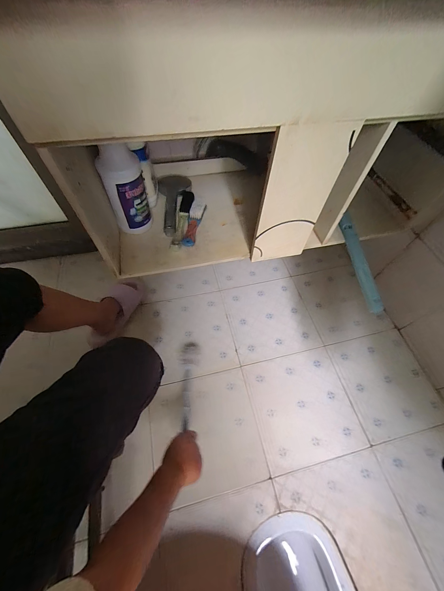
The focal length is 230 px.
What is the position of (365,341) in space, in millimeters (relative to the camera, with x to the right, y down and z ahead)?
(496, 160, 803)

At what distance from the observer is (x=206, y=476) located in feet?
2.03

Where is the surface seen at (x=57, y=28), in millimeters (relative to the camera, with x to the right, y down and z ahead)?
(-145, -237, 205)

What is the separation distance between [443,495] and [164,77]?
1067 mm

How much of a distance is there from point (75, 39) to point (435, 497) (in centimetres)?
110.0

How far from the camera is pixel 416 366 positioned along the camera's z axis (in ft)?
2.52

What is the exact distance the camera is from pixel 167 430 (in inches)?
26.50

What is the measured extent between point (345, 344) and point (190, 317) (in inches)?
21.55

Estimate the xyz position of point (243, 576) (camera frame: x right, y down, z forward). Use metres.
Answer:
(0.046, 0.606, 0.500)

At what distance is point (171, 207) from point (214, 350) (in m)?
0.47

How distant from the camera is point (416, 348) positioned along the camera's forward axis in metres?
0.77

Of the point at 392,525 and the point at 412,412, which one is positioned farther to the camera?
the point at 412,412

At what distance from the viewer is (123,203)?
0.50m

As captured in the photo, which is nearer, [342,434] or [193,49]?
[193,49]

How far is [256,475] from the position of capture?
24.38 inches

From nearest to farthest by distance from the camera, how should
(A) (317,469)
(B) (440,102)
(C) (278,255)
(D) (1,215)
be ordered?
(B) (440,102), (C) (278,255), (A) (317,469), (D) (1,215)

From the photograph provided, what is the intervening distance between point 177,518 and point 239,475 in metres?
0.18

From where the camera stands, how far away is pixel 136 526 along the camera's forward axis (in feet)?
0.98

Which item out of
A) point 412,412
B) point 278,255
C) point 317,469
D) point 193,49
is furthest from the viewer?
point 412,412

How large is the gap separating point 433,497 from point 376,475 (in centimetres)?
14.0

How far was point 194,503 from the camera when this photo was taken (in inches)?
23.01

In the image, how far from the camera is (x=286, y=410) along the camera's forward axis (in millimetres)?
701

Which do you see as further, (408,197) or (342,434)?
(342,434)
